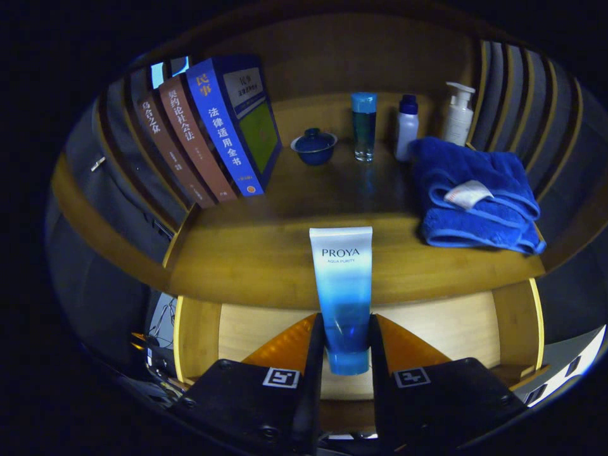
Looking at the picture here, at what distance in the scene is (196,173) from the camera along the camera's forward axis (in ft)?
0.91

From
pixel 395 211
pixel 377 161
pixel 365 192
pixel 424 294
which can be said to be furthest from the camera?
pixel 377 161

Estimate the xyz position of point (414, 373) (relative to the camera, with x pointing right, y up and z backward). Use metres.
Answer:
(0.036, -0.061, -0.049)

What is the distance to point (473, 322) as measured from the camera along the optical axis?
0.20m

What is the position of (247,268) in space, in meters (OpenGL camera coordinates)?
(-0.069, -0.053, -0.239)

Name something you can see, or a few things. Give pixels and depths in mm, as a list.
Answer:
- pulled-open wooden drawer [445, 326]: 215 mm
- pump bottle [459, 113]: 202 mm
- folded blue towel [475, 196]: 143 mm
- small white bottle [406, 127]: 246 mm
- wooden countertop [256, 259]: 244 mm
- white-and-blue cosmetic tube [342, 285]: 112 mm

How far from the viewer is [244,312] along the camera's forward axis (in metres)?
0.31

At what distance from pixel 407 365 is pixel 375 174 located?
29.9 cm

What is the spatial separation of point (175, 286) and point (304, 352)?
0.810 ft

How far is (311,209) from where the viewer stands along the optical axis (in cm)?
27.8

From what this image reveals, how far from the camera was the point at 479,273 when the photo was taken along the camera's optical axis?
16.0 cm

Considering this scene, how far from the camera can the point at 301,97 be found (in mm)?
305

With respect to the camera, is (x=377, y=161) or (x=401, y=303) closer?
(x=401, y=303)

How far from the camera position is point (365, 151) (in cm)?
30.8

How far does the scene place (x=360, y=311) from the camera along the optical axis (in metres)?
0.11

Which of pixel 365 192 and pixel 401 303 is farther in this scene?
pixel 365 192

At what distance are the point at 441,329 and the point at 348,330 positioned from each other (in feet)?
0.72

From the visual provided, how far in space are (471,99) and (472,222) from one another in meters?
0.32
